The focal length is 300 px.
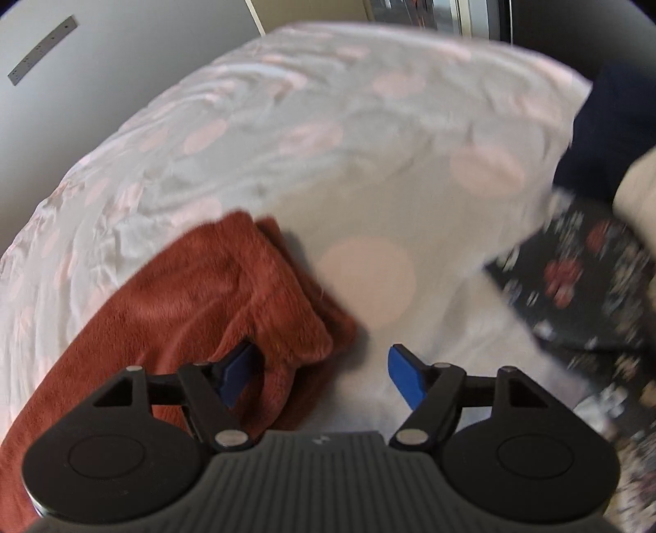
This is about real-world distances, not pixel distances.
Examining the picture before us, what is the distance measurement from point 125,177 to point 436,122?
466 mm

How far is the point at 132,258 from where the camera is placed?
0.29 metres

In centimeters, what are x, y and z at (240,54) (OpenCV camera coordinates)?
(-20.8, -56.6, 61.9)

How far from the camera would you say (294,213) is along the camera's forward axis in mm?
252

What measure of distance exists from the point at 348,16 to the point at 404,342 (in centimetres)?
191.8

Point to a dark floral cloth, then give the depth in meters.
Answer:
(581,295), 0.126 meters

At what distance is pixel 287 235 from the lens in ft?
0.79

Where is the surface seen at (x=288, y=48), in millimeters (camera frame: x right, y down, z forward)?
(-70, -487, 527)

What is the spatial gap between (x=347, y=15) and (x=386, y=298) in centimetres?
187.3

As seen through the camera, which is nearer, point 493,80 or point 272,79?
point 493,80

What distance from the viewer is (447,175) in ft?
0.76

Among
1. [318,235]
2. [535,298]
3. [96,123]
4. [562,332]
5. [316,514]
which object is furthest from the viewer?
[96,123]

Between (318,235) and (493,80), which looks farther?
(493,80)

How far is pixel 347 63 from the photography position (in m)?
0.40

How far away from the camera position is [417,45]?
389mm

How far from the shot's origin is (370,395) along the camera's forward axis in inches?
6.55

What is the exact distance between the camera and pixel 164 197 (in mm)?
334

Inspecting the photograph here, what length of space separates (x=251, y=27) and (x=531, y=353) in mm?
1690
